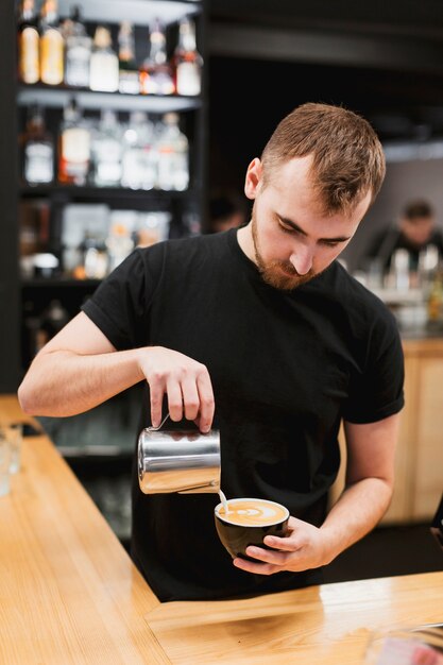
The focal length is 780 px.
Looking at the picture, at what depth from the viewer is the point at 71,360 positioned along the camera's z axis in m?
1.39

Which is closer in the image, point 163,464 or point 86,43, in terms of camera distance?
point 163,464

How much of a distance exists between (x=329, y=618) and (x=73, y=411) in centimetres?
58

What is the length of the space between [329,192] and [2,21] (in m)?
2.36

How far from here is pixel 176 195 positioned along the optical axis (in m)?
3.57

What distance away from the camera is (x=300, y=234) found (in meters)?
1.34

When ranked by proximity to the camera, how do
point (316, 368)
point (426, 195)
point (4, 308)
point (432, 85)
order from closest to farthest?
point (316, 368), point (4, 308), point (432, 85), point (426, 195)

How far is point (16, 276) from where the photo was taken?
3297 millimetres

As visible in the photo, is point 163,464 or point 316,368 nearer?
point 163,464

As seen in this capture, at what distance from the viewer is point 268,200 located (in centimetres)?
135

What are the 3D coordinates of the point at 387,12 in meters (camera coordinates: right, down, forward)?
(0.92, -1.78, 4.32)

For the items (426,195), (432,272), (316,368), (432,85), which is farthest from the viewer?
(426,195)

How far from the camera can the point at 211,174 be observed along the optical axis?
24.9 ft

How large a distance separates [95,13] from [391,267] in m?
2.98

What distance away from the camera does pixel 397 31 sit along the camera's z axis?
438 cm

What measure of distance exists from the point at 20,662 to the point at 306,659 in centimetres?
43

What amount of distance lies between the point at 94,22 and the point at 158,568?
2.81m

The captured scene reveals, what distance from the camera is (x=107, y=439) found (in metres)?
3.59

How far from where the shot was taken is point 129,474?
141 inches

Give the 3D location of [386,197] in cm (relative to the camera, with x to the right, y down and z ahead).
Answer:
(204, -168, 961)

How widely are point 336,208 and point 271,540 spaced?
1.81 feet

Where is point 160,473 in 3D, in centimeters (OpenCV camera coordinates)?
(-10, 23, 124)

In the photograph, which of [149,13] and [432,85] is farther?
[432,85]
